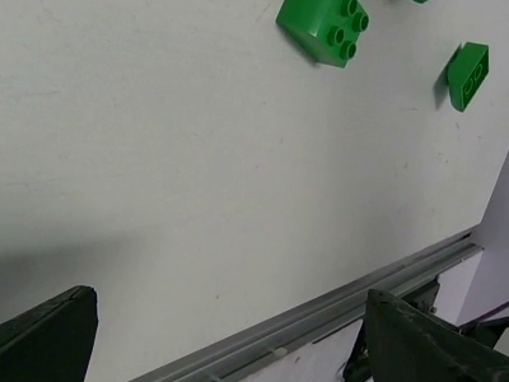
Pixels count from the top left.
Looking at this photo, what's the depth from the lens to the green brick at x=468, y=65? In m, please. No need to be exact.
Close to 0.41 m.
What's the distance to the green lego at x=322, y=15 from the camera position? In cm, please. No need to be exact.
25 cm from the camera.
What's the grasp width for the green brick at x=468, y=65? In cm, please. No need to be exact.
It measures about 5 cm.
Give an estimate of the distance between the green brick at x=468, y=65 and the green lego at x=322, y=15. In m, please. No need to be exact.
approx 0.22 m
